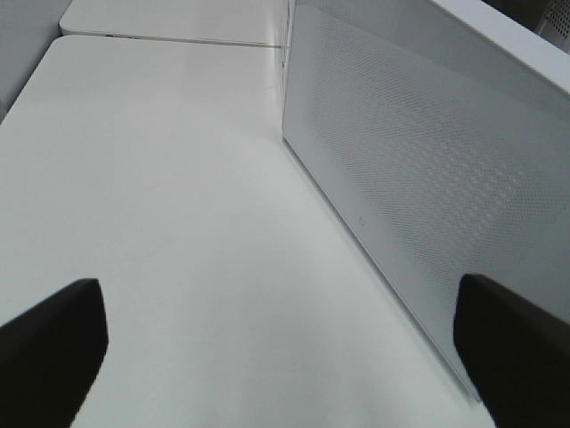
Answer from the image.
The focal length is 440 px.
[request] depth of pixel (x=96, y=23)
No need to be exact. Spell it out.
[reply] six hundred ninety-six millimetres
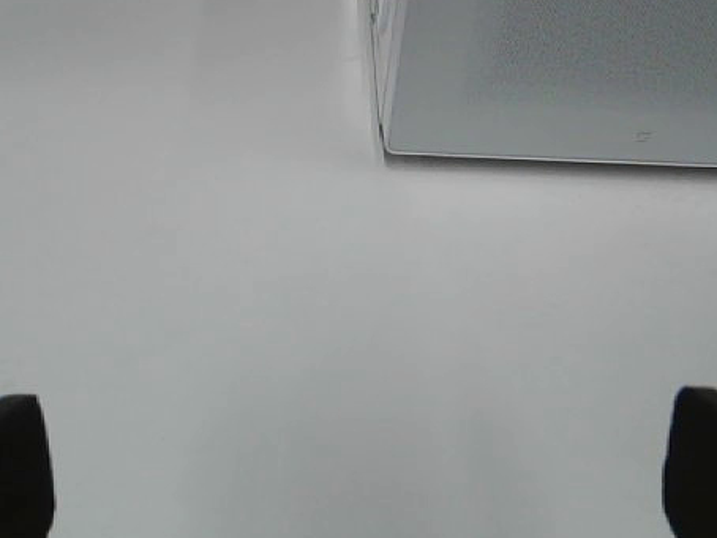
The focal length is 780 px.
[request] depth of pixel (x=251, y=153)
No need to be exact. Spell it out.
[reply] five hundred sixty-two millimetres
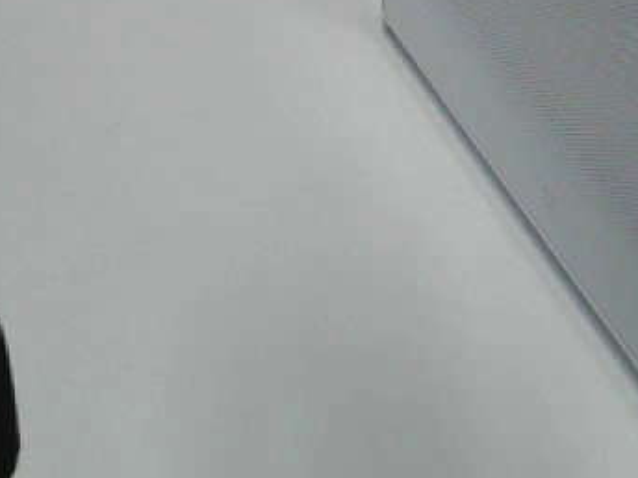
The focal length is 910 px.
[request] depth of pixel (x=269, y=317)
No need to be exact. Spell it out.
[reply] four hundred five millimetres
